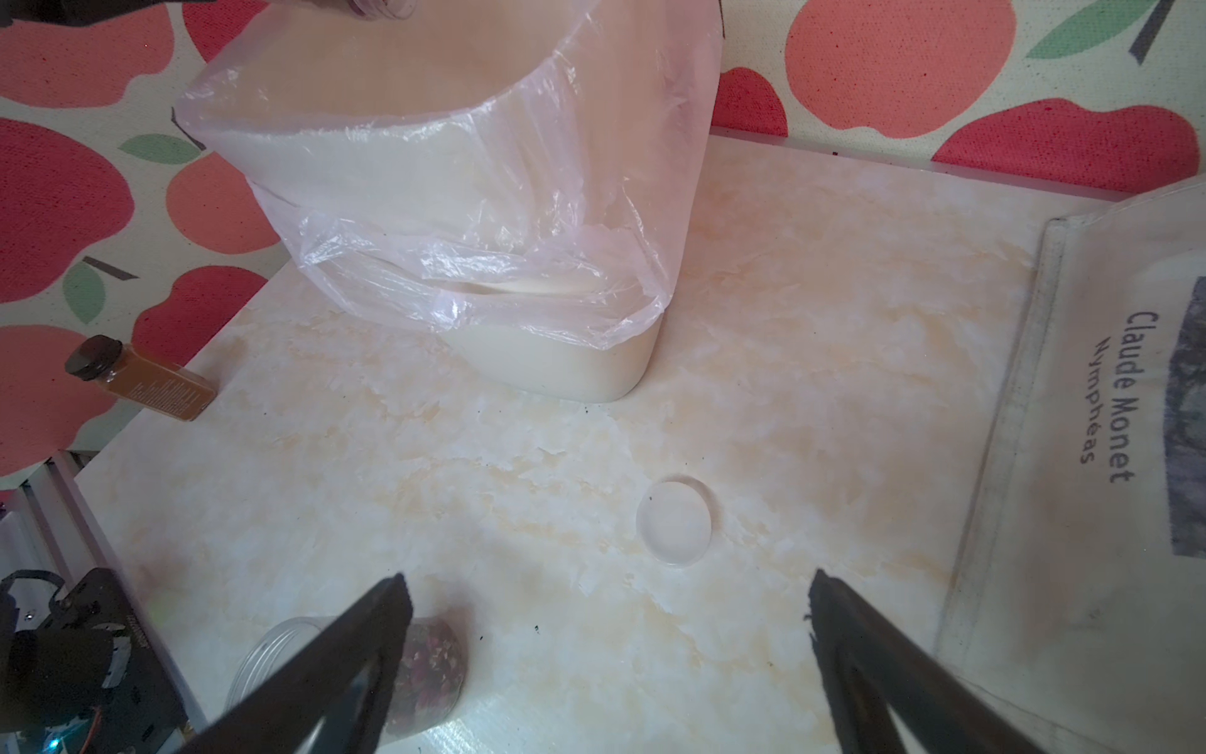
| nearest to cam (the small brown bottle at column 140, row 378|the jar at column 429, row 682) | The jar |
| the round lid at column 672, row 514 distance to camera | 32.3 cm |
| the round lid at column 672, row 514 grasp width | 5.6 cm |
